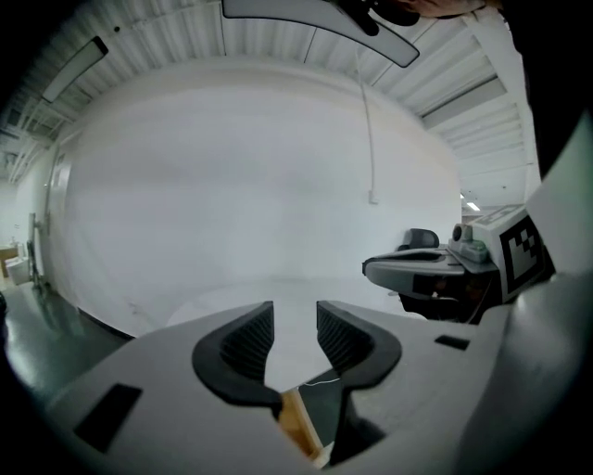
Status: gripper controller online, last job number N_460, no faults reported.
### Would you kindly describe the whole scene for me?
This is a wide, fisheye view from a gripper in an indoor space, with two dark ridged jaws in the foreground. A large, plain white wall fills most of the view beneath a ribbed white ceiling with light fixtures. On the right there is some grey equipment and a black-and-white square marker.

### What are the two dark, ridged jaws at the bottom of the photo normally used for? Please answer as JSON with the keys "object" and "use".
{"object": "gripper jaws", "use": "grasping and holding objects"}

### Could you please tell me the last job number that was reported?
The last job number reported was N_460.

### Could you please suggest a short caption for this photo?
Gripper facing a blank white wall

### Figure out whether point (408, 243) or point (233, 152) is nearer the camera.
point (233, 152)

